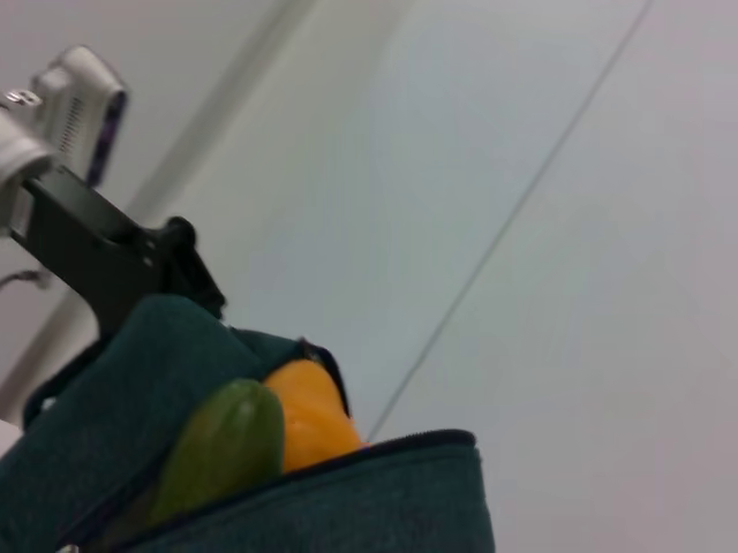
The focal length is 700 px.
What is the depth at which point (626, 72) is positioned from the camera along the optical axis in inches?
25.25

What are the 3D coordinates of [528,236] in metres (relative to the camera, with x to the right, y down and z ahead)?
(0.136, -0.038, 0.626)

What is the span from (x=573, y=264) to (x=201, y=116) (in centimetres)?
93.1

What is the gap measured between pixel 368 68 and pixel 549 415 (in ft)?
1.916

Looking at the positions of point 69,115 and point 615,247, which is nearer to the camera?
point 69,115

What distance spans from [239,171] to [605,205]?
2.114ft

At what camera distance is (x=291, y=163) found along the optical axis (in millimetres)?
967

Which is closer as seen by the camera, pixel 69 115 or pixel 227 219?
pixel 69 115

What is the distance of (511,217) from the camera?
64.9 centimetres

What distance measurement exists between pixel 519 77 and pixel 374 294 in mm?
273

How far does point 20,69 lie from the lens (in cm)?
122.4

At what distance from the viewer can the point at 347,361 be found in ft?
2.291

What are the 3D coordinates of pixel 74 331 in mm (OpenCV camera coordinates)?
(-529, 91, 1231)

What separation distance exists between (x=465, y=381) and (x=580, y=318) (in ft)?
0.364

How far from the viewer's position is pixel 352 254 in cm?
77.4

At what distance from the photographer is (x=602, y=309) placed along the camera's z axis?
0.545 meters

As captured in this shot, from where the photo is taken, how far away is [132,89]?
1.286 m

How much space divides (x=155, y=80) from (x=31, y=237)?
3.261 feet

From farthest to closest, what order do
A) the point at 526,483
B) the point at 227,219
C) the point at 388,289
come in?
the point at 227,219, the point at 388,289, the point at 526,483

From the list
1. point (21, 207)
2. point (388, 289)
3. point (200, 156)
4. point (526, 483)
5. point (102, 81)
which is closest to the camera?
point (21, 207)

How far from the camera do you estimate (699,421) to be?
0.462 metres

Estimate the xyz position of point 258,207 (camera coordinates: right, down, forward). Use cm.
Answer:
(-16.3, -9.9, 96.5)
